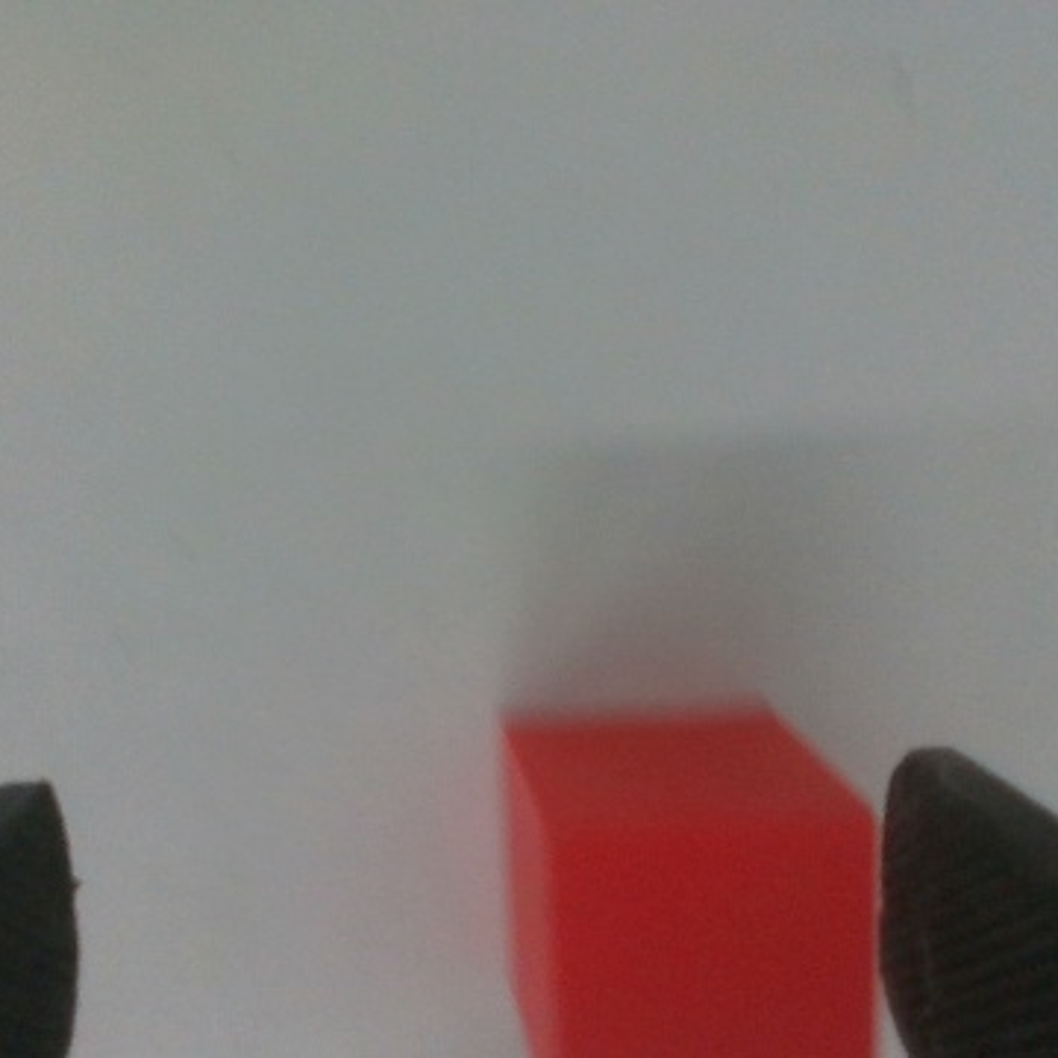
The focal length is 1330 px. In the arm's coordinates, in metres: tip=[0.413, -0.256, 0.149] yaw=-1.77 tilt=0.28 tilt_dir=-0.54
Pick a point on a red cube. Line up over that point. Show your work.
Red cube: pixel (689, 824)
Going straight down, the gripper lands at: (419, 623)
Gap right in the picture ≈ 0.031 m
Gap up in the picture ≈ -0.019 m
Picture right, in the arm's axes = (cos(yaw), sin(yaw)) = (cos(-1.77), sin(-1.77)) = (-0.198, -0.980)
Picture up, in the arm's axes = (-sin(yaw), cos(yaw)) = (0.980, -0.198)
Move = gap right * picture right + gap up * picture up = 0.031 * (-0.198, -0.980) + (-0.019) * (0.980, -0.198) = (-0.025, -0.027) m
Target = tip + move = (0.413, -0.256) + (-0.025, -0.027) = (0.388, -0.283) m
Length of the move = sqrt((-0.025)^2 + (-0.027)^2) = 0.037 m
Lined up before the move (within 0.02 m)? 0.037 >= 0.02, so no
